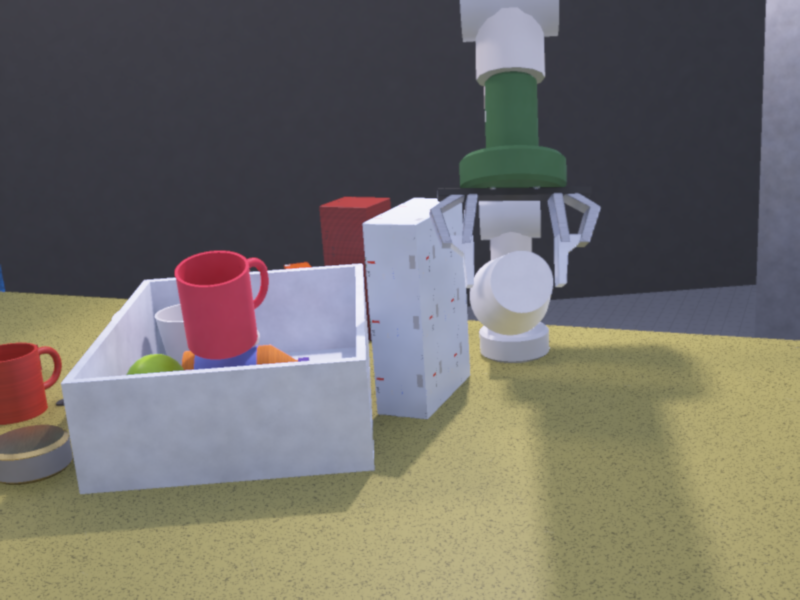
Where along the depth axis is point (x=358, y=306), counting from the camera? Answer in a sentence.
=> The camera's distance to point (x=358, y=306) comes out to 115.3 cm.
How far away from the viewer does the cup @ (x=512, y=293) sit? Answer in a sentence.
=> Measured from the camera, the cup @ (x=512, y=293) is 71.7 cm away.
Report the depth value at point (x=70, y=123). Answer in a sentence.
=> Relative to the camera, point (x=70, y=123) sits at a depth of 374.9 cm.
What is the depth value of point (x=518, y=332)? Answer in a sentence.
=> The distance between the lens and point (x=518, y=332) is 79.3 cm.
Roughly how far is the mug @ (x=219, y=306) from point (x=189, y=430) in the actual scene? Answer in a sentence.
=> The mug @ (x=219, y=306) and point (x=189, y=430) are 16.3 cm apart.
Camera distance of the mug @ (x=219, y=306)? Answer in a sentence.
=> The mug @ (x=219, y=306) lies at roughly 108.7 cm from the camera.
